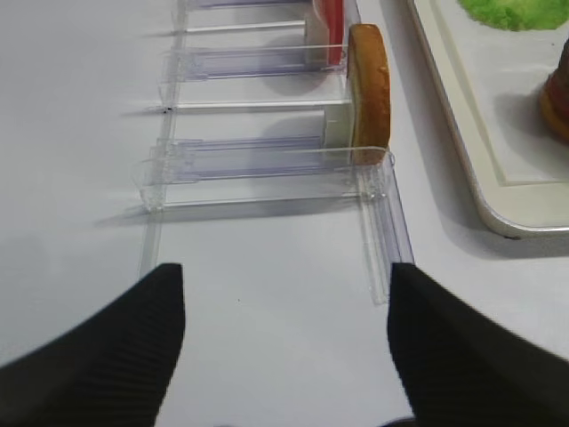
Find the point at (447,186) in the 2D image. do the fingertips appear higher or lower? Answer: lower
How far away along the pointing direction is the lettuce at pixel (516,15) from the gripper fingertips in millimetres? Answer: 341 millimetres
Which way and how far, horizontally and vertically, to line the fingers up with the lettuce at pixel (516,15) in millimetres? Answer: right: 220 millimetres and up: 75 millimetres
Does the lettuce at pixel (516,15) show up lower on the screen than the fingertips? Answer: no
